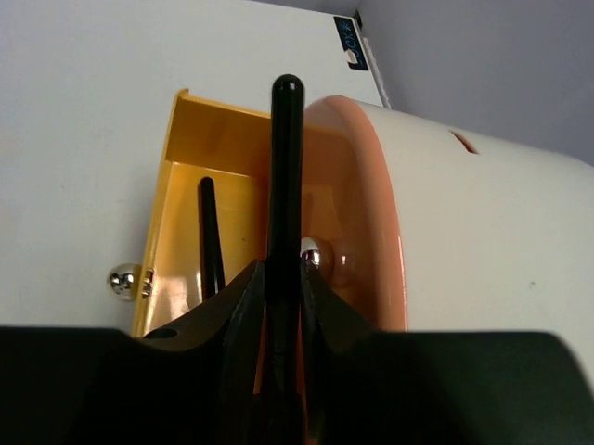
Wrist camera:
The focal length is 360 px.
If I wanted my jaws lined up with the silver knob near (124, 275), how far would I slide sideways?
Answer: left by 0.088 m
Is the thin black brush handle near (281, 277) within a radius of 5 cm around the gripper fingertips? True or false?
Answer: true
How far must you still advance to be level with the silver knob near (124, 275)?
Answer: roughly 0.022 m
